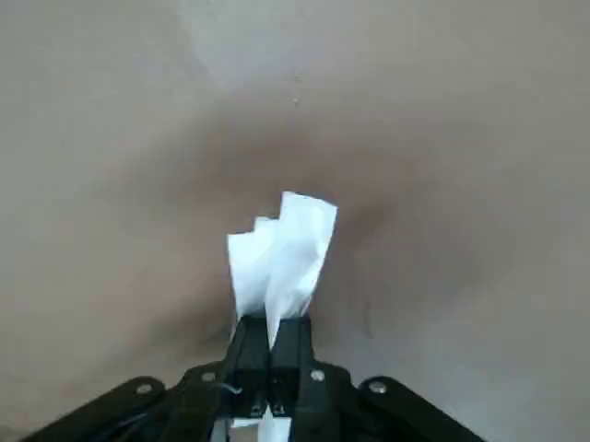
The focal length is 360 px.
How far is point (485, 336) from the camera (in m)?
0.18
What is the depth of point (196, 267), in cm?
15.9
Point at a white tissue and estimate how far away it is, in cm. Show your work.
Location: (277, 258)
Edge pixels: (256, 311), (293, 192)
Size in pixels = √((293 - 256)² + (311 - 192)²) = 125 px
Actual size ≈ 5.3 cm
Distance from the camera = focal length · actual size / size in pixels = 360 · 5.3 / 125 = 15.3 cm
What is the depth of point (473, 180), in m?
0.15
